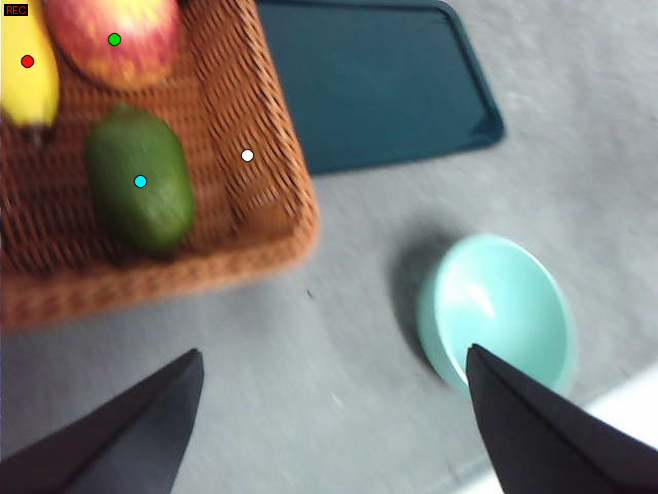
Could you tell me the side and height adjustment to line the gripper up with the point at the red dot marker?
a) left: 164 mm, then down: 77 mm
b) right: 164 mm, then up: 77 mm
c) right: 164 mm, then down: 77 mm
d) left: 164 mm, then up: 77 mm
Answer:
d
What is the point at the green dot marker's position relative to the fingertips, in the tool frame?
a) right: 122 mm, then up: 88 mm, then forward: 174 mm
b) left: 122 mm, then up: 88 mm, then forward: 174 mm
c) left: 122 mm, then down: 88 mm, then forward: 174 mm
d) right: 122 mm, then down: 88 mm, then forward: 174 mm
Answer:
b
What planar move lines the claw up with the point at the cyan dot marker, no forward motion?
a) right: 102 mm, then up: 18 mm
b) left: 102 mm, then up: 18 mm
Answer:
b
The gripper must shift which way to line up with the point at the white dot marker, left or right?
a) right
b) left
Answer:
b
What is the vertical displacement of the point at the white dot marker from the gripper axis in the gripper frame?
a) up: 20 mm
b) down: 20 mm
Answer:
a
